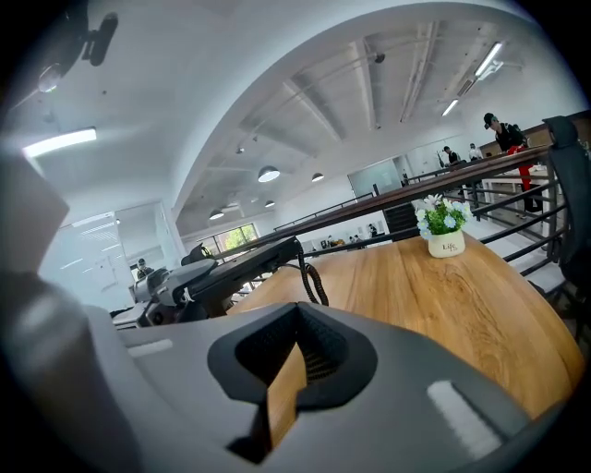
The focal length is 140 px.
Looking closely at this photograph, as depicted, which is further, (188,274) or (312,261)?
(312,261)

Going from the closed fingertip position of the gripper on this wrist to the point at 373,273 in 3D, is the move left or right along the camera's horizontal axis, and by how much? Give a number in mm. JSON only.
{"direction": "right", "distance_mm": 272}

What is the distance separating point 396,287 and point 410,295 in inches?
2.05

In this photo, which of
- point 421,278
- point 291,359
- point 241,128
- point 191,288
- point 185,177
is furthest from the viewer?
point 241,128

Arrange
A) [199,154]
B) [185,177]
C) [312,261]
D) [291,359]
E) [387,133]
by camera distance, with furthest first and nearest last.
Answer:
[387,133]
[185,177]
[199,154]
[312,261]
[291,359]

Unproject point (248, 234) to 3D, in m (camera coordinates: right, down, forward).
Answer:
(-2.041, 0.007, 5.625)

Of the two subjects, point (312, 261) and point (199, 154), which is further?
point (199, 154)

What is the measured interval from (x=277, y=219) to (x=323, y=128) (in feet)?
13.001

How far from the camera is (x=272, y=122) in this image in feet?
9.421

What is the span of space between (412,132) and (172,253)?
781.6cm

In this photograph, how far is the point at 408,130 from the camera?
3.641m

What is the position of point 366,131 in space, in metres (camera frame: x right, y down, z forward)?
(2.579, -3.886, 4.314)

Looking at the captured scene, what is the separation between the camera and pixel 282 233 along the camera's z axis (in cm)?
104.5

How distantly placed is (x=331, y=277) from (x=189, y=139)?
2.274 meters

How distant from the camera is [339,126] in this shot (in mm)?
3877

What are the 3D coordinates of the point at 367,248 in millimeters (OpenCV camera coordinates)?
(356, 77, 679)

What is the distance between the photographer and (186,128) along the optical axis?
1.388 metres

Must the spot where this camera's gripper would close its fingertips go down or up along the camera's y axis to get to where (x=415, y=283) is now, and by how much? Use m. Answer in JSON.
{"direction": "down", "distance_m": 0.082}

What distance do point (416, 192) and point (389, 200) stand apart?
141 millimetres

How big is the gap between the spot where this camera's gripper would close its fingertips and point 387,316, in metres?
0.294

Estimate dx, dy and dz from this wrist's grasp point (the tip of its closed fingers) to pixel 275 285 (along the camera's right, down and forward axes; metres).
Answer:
(-0.105, 0.207, 0.566)

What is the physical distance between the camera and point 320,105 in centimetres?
276.7

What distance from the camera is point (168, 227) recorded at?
80.46 inches

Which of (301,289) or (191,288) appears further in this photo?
(301,289)

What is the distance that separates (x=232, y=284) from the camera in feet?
0.634

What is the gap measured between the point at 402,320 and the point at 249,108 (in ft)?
5.440

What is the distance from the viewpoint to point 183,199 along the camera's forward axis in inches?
80.30
